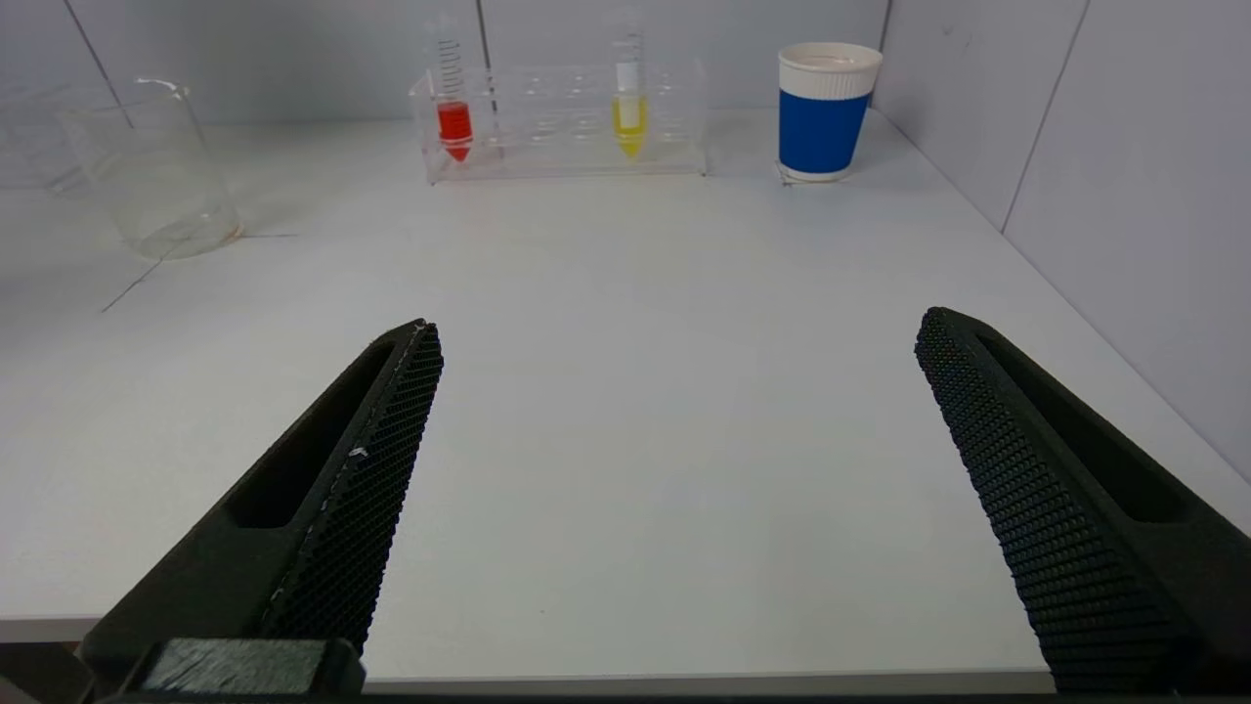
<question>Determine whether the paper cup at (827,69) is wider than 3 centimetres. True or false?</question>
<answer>True</answer>
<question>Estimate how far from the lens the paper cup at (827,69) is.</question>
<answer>45.6 centimetres</answer>
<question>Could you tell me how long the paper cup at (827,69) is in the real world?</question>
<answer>11.0 centimetres</answer>
